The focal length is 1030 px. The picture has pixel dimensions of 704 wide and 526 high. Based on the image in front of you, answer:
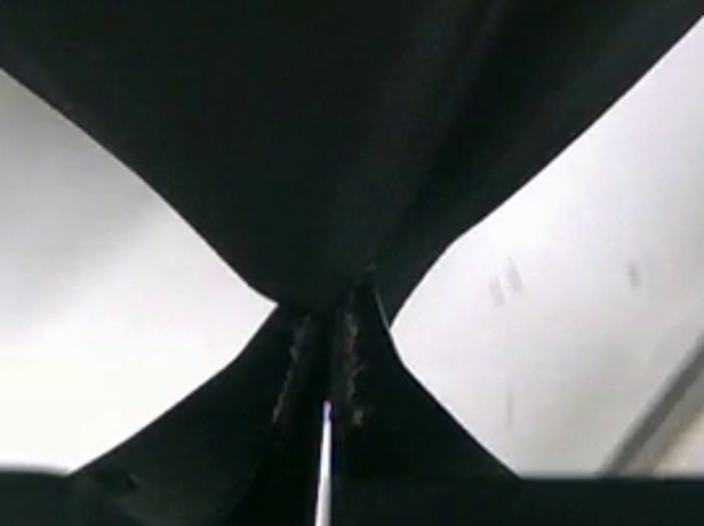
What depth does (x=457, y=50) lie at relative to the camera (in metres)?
0.17

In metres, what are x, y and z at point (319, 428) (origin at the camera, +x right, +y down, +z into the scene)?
(-0.003, 0.015, 0.094)

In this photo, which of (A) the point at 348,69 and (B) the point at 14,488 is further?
(A) the point at 348,69

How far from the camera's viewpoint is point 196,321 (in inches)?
8.24

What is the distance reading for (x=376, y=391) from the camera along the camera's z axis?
99 millimetres

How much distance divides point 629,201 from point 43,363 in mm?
139

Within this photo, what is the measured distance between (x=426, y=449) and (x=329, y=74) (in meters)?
0.09

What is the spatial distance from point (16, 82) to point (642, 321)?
18.0 cm

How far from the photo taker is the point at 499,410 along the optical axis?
0.27 metres

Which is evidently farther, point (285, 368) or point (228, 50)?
point (228, 50)

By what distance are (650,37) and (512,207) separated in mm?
53

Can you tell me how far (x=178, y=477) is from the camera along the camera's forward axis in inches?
3.08

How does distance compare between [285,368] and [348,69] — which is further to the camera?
[348,69]

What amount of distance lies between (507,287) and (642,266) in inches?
1.65

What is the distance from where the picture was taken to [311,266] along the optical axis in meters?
0.16

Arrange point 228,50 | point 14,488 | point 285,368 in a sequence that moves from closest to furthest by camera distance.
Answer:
point 14,488
point 285,368
point 228,50

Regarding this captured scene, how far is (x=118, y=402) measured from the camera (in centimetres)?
21.3

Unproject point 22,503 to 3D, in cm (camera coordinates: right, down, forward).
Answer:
(-1.1, 0.8, 3.4)

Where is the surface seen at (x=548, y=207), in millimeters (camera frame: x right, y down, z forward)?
(45, -13, 234)

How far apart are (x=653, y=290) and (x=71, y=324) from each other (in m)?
0.15

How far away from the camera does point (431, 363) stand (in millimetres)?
249

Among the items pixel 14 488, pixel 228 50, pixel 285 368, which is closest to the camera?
pixel 14 488

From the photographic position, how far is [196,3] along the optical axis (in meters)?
0.16
